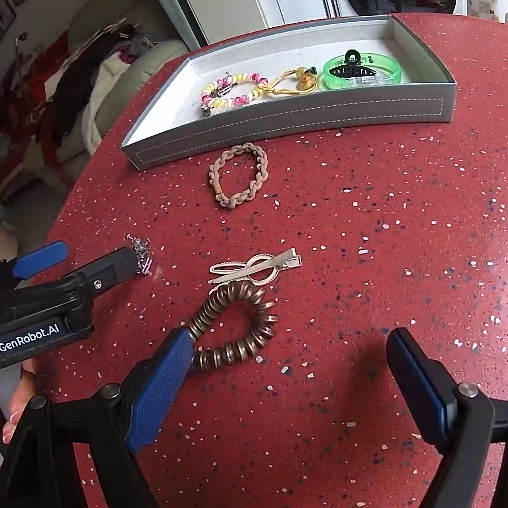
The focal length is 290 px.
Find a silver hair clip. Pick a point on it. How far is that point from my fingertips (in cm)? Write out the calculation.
Where the fingertips would meet: pixel (290, 334), depth ≈ 12.9 cm
Silver hair clip: pixel (230, 271), depth ≈ 16.3 cm
Forward = object depth - fingertip depth = 16.3 - 12.9 = 3.4 cm
Right of the fingertips ≈ -3.5 cm
Down from the fingertips ≈ -2.8 cm
Total distance = √(forward² + right² + down²) = √(3.4² + (-3.5)² + (-2.8)²) = 5.6 cm
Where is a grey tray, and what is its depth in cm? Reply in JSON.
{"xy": [170, 132], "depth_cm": 20.5}
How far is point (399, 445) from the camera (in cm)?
9.8
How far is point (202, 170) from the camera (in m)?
0.219
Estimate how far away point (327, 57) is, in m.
0.267
